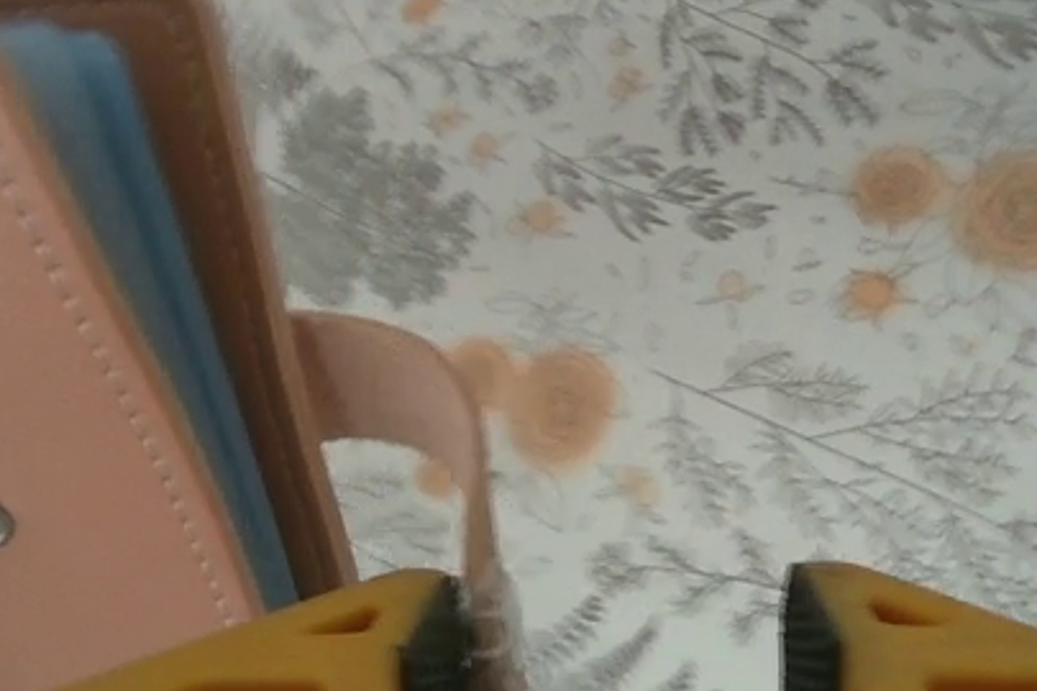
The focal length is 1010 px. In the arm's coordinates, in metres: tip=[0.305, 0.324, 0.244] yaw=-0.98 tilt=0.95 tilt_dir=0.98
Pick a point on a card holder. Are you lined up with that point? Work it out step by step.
Card holder: at (26, 387)
Where the gripper would land, going straight down: (1009, 648)
Gap right in the image ~ -0.050 m
Gap up in the image ~ 0.022 m
Image right, in the arm's axes = (cos(yaw), sin(yaw)) = (cos(-0.98), sin(-0.98)) = (0.557, -0.830)
Image up, in the arm's axes = (-sin(yaw), cos(yaw)) = (0.830, 0.557)
Move = gap right * image right + gap up * image up = -0.050 * (0.557, -0.830) + 0.022 * (0.830, 0.557) = (-0.010, 0.054) m
Target = tip + move = (0.305, 0.324) + (-0.010, 0.054) = (0.295, 0.378) m
Length of the move = sqrt((-0.010)**2 + 0.054**2) = 0.055 m
Lined up (within 0.02 m)? 0.055 >= 0.02, so no
